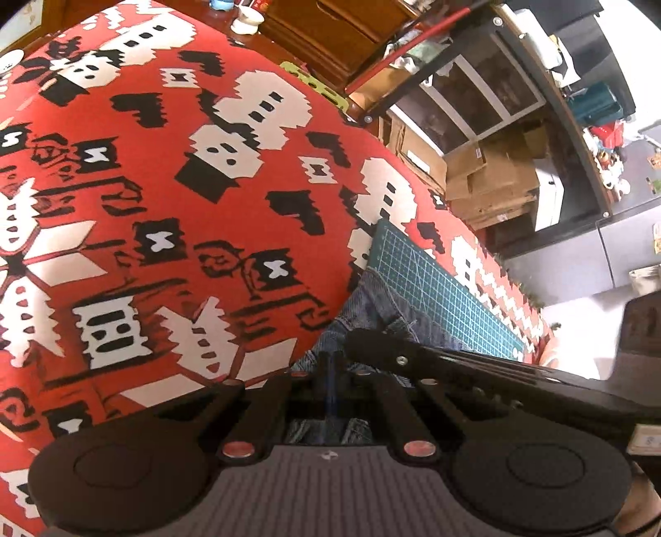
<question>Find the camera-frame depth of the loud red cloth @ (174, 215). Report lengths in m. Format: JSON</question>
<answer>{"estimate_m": 0.149}</answer>
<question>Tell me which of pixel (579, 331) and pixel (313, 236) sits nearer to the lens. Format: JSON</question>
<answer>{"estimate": "pixel (313, 236)"}</answer>
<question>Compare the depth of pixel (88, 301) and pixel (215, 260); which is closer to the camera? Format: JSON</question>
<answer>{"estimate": "pixel (88, 301)"}</answer>
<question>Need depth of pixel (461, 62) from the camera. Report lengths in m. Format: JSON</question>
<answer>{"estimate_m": 0.968}</answer>
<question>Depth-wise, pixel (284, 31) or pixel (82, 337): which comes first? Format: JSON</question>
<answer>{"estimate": "pixel (82, 337)"}</answer>
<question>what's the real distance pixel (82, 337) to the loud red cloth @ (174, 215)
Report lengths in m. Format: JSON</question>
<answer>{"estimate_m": 0.081}</answer>
